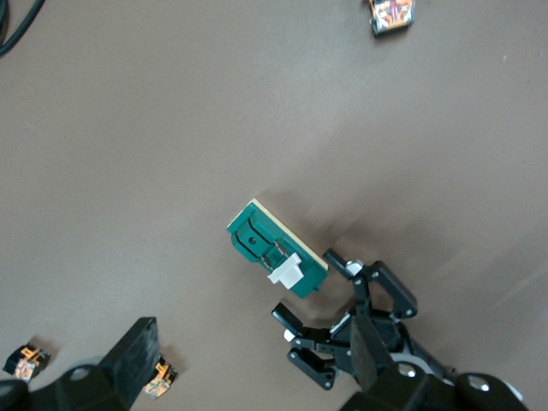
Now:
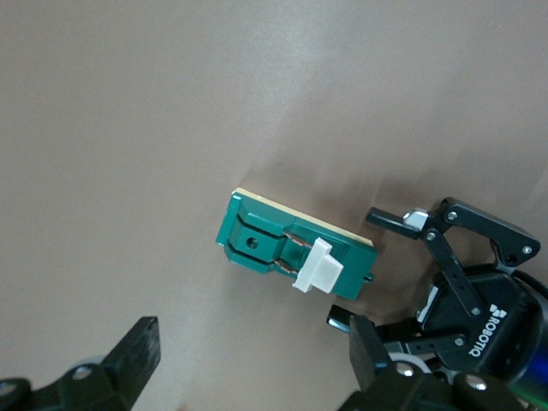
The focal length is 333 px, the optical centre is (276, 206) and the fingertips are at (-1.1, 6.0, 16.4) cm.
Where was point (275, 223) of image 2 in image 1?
[271, 233]
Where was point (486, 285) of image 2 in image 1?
[379, 324]
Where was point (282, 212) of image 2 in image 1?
[278, 227]
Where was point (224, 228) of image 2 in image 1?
[236, 222]
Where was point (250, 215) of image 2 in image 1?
[257, 223]
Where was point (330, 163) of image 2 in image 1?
[320, 206]
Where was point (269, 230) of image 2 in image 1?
[266, 237]
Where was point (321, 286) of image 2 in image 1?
[285, 283]
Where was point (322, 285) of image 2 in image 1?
[286, 283]
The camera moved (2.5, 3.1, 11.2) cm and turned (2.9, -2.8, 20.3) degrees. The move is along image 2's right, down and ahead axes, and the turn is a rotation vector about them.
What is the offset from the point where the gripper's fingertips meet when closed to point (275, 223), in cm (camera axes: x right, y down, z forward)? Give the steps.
In image 1: (271, 233)
Lens distortion: small
Corrected for the turn = (271, 233) rotated by (-2.9, 2.8, -20.3) degrees = (300, 247)
Disparity in x = 300 - 275 = 25 px
Pixels from centre = 300 - 276 = 24 px
Depth = (focal length · move right - pixels from centre · move ahead) / disparity = (333 · 2.5 - 24 · 11.2) / 25 = (832.5 - 268.8) / 25 = 563.7 / 25 = 22.5 cm
Right of the camera = (x - centre x) · depth / focal length = (275 - 276) · 22.5 / 333 = -0.1 cm
Down from the camera = (y - centre y) · depth / focal length = (223 - 206) · 22.5 / 333 = 1.1 cm
From the fingertips = (right, down, depth) - fingertips = (-0.1, 1.1, 22.5) - (-1.1, 6.0, 16.4) = (1.0, -4.9, 6.1) cm
Between the fingers? no
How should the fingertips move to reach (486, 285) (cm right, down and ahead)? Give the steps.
In image 1: (379, 324)
Lens distortion: small
Corrected for the turn = (379, 324) rotated by (-2.9, 2.8, -20.3) degrees = (438, 298)
Disparity in x = 438 - 486 = -48 px
Pixels from centre = 438 - 276 = 162 px
Depth = (focal length · move right - pixels from centre · move ahead) / disparity = (333 · 2.5 - 162 · 11.2) / (-48) = (832.5 - 1814.4) / (-48) = -981.9 / (-48) = 20.5 cm
Right of the camera ≈ 13.2 cm
Down from the camera ≈ 4.9 cm
From the fingertips = (right, down, depth) - fingertips = (13.2, 4.9, 20.5) - (-1.1, 6.0, 16.4) = (14.3, -1.1, 4.1) cm
Between the fingers? no
